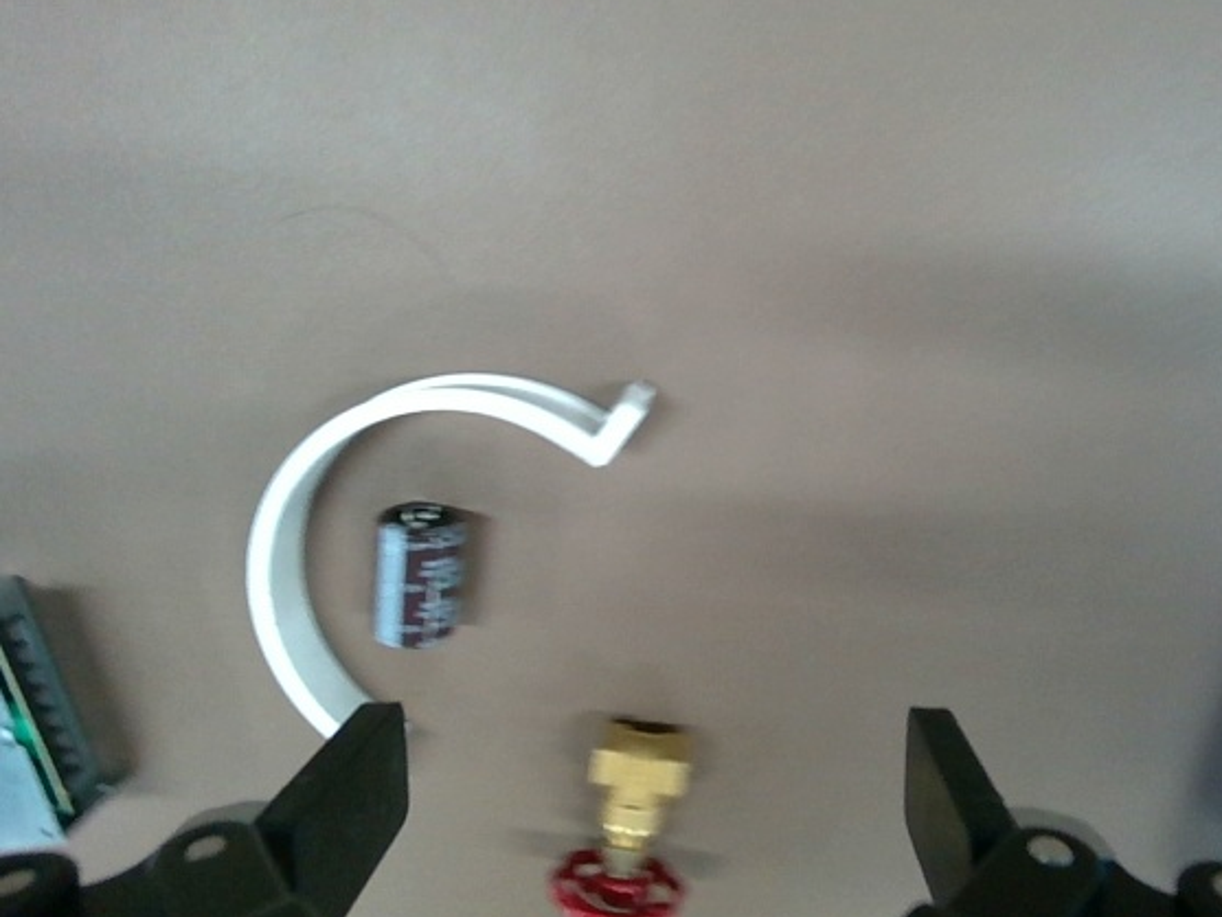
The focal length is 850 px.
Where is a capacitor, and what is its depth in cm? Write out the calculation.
Pixel: (424, 573)
Endpoints: (421, 503), (421, 646)
Span in pixels = 646 − 503 = 143 px
Real span ≈ 5.3 cm
Distance from the camera = focal length × real span ÷ span in pixels = 850 × 5.3 ÷ 143 = 31.5 cm
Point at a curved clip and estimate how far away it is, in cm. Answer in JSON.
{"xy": [275, 564], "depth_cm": 31.0}
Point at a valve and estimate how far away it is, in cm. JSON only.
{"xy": [621, 841], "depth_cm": 32.6}
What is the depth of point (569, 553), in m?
0.325
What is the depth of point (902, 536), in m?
0.319
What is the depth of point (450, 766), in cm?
35.2
